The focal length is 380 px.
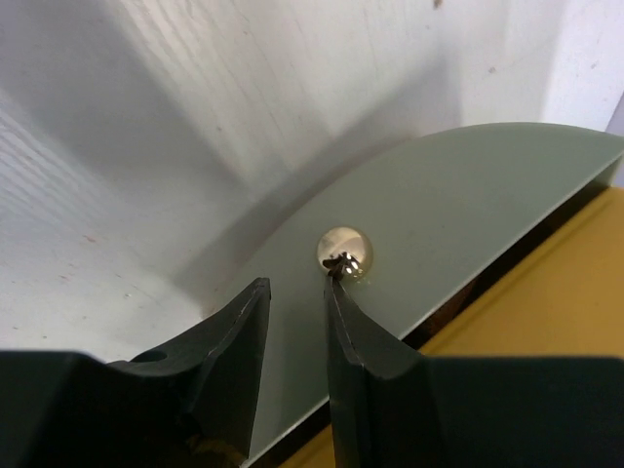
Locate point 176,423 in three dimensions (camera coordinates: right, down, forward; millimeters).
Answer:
(-20, 27, 56)

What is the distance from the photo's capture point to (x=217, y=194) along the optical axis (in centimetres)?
17.3

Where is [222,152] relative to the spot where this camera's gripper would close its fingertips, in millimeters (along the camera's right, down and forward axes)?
(-31, -53, 11)

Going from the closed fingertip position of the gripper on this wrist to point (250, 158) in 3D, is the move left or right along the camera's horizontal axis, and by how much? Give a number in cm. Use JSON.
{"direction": "left", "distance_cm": 2.1}

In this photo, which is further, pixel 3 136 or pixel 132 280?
pixel 132 280

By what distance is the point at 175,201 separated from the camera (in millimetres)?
163

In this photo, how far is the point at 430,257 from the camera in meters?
0.141

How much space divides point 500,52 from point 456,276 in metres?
0.156

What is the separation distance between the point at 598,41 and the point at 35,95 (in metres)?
0.341

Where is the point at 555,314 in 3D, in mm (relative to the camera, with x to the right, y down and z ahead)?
(85, 26, 133)

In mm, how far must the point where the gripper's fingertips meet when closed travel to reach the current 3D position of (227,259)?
69

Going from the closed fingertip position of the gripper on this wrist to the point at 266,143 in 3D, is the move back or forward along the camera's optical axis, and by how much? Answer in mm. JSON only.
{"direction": "forward", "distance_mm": 20}

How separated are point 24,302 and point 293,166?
0.425ft

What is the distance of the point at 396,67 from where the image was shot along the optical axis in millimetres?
182

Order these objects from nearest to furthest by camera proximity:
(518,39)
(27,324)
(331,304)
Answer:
(331,304), (27,324), (518,39)

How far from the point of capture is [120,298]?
18.2 centimetres

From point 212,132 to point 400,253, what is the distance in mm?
88

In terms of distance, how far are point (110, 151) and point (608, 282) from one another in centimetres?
18.0

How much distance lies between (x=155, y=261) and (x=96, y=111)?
0.077 meters

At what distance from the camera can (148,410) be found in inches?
1.86

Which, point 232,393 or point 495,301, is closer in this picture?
point 232,393

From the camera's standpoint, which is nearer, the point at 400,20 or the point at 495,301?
the point at 495,301

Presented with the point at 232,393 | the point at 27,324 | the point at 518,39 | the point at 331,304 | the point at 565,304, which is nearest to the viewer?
the point at 232,393

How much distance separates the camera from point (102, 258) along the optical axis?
16.2cm

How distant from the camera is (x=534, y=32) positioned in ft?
0.731

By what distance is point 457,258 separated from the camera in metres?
0.137

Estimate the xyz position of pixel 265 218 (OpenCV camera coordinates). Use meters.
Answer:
(-0.025, -0.011, 0.202)
